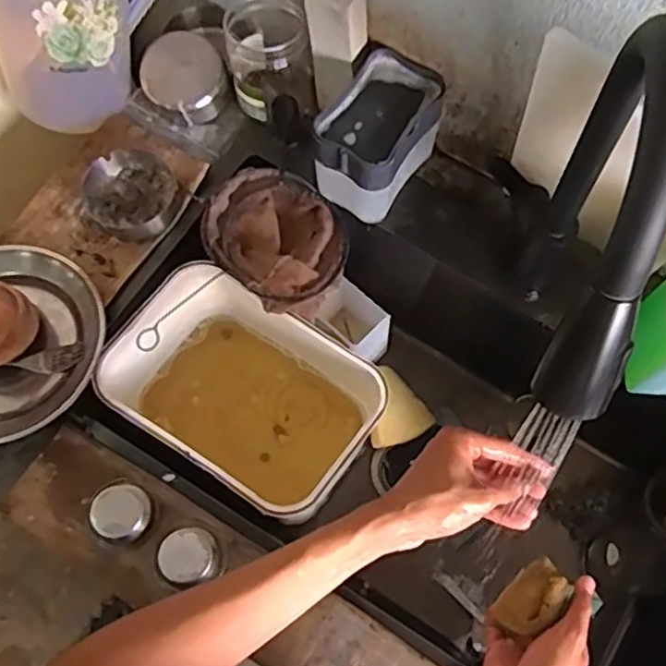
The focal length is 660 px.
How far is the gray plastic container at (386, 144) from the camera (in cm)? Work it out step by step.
Edge pixels: (423, 66), (327, 199)
Physical size: about 17.7 cm
Size in pixels = sqrt((423 - 327)^2 + (199 - 66)^2) = 164 px
Depth = focal length * physical size / size in pixels = 660 * 17.7 / 164 = 71.2 cm
